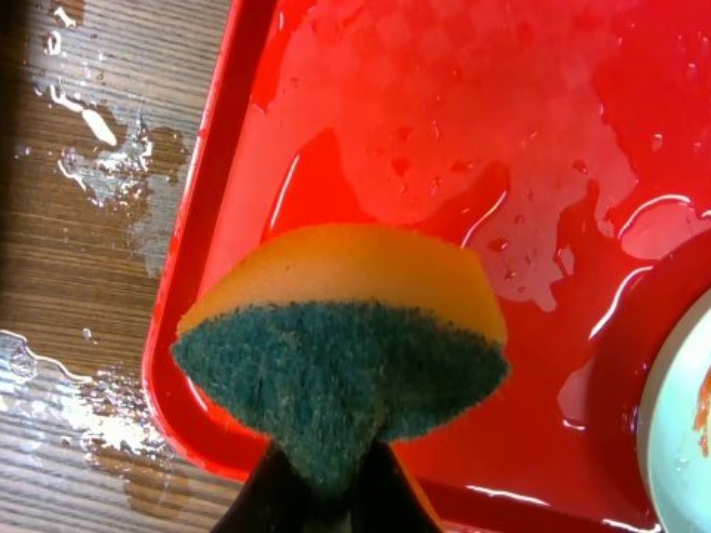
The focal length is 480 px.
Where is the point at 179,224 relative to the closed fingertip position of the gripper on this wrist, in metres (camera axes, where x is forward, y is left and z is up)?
(0.091, 0.063, 0.051)

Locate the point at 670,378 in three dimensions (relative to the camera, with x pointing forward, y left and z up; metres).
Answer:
(0.230, -0.146, -0.052)

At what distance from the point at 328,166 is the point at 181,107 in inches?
2.57

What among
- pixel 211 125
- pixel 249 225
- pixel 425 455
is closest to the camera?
pixel 211 125

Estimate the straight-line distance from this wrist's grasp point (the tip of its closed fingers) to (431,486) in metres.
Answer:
0.159

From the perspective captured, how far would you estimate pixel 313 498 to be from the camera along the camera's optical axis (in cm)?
7.1

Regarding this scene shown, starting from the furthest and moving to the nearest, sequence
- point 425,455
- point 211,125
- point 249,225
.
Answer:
1. point 425,455
2. point 249,225
3. point 211,125

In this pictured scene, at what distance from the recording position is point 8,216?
194mm

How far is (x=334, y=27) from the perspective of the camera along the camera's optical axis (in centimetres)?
19.6

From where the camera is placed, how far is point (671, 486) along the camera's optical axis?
0.244 m

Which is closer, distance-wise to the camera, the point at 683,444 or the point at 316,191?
the point at 316,191

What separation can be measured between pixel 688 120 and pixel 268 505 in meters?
0.242

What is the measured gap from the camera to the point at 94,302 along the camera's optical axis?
0.667ft

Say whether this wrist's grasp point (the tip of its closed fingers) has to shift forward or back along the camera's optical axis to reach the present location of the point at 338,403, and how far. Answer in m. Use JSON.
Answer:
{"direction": "back", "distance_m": 0.024}

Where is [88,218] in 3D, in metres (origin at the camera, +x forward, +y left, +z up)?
(0.197, 0.114, 0.020)

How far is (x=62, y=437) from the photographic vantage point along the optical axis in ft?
0.693

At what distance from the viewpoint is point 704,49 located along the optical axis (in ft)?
0.701

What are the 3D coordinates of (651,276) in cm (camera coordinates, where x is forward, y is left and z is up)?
(22.7, -13.6, -0.4)

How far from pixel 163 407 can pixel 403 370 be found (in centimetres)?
15.8

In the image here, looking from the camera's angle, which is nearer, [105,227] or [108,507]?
[105,227]

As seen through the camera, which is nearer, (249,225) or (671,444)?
(249,225)

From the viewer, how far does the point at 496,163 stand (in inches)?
8.34

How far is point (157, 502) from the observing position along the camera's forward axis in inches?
8.73

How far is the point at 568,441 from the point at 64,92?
10.83 inches

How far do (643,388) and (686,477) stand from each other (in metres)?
0.053

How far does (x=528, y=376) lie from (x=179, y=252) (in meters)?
0.166

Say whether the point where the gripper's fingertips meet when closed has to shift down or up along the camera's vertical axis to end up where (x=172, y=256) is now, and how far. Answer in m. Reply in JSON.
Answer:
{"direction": "up", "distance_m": 0.038}
